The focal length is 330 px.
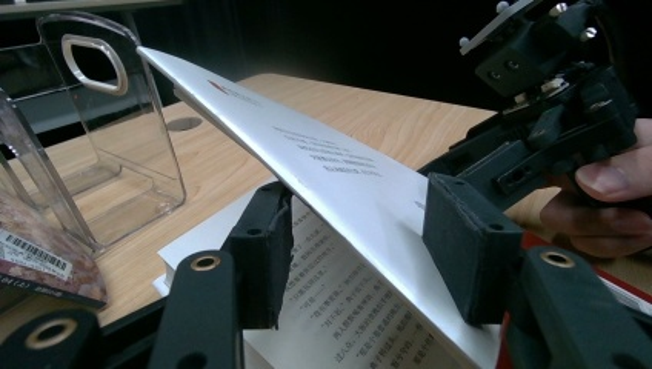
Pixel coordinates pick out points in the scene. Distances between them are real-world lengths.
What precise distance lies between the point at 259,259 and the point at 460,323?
4.7cm

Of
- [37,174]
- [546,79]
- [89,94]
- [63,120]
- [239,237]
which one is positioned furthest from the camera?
[63,120]

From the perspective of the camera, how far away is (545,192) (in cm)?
29.2

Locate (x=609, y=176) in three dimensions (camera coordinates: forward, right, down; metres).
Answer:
(0.154, 0.133, -0.004)

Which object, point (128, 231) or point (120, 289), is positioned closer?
point (120, 289)

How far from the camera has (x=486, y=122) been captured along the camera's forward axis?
0.786 feet

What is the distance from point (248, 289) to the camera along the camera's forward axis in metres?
0.073

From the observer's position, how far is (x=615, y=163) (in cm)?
15.6

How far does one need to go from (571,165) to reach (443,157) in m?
0.095

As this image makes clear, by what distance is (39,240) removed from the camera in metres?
0.196

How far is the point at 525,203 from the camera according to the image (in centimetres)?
28.1

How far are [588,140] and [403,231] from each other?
0.099 metres

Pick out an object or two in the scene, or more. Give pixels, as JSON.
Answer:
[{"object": "printed pages", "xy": [346, 306]}, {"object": "lifted white cover", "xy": [339, 177]}]

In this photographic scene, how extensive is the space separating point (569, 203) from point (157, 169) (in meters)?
0.315

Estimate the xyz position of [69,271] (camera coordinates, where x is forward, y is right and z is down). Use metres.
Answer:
(0.194, -0.150, 0.051)

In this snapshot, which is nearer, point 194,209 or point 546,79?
point 546,79

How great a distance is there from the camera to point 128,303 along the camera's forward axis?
0.685 feet

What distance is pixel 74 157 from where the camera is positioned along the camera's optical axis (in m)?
0.380
